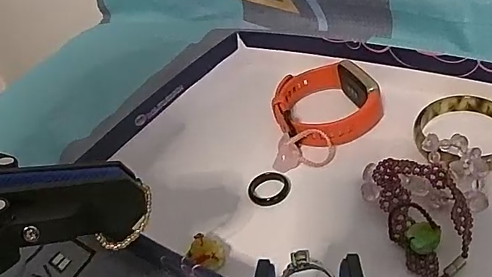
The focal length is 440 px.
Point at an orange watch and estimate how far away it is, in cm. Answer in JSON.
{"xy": [347, 76], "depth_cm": 27.4}
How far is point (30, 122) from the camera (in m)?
0.360
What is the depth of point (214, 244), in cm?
20.7
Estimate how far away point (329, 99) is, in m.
0.293
